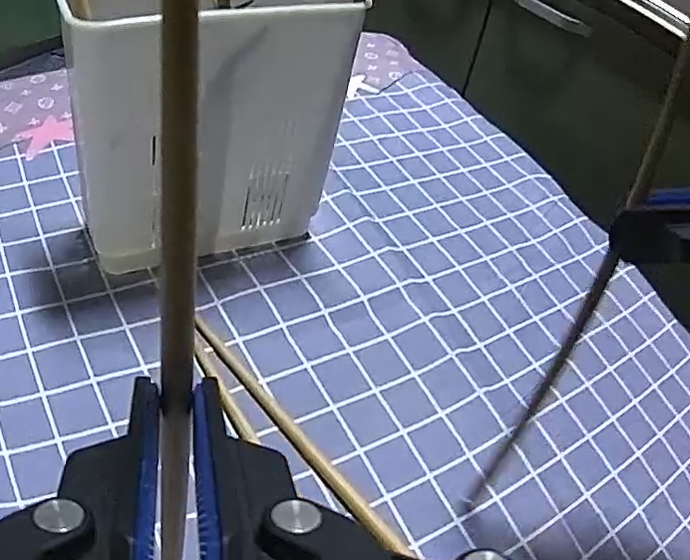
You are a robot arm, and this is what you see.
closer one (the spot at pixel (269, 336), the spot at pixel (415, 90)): spot at pixel (269, 336)
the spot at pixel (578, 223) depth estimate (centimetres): 47
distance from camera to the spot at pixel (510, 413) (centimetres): 33
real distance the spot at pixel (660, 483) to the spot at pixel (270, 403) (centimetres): 24
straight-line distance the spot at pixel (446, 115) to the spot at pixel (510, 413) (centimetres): 29
